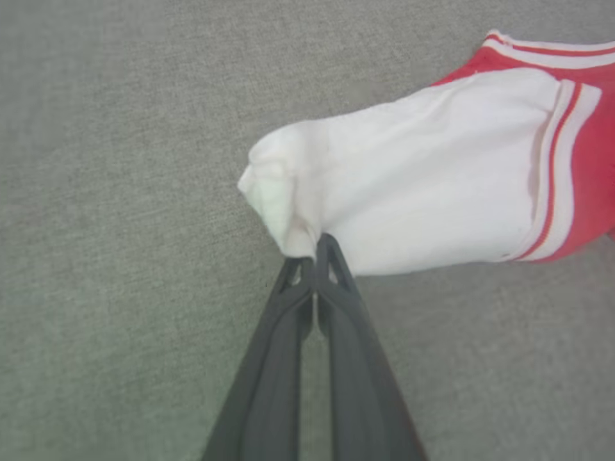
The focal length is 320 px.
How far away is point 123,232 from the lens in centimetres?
13.6

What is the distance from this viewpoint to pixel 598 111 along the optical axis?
0.501ft

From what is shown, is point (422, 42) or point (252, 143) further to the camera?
point (422, 42)

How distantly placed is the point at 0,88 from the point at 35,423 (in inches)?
6.33

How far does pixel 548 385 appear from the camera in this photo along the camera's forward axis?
0.127m

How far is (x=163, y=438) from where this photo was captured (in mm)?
117

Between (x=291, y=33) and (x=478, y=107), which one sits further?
(x=291, y=33)

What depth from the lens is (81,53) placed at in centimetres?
16.6

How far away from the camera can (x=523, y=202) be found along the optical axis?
13.0 centimetres

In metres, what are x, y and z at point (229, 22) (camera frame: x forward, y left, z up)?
(0.174, 0.044, 0.118)

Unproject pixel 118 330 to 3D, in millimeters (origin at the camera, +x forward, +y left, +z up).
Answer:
(125, 73, -39)

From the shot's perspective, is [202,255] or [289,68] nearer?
[202,255]

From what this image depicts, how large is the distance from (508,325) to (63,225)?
0.641 ft

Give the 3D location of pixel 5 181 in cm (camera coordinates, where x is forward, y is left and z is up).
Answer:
(14.2, 13.6, 2.2)

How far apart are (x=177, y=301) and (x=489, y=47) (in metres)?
0.208

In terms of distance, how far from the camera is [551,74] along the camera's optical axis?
0.531 feet

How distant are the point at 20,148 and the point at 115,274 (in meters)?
0.081

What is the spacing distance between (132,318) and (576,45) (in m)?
0.283

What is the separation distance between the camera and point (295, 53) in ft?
0.548

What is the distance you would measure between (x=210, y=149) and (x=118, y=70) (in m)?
0.070

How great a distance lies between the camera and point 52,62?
16.4 centimetres
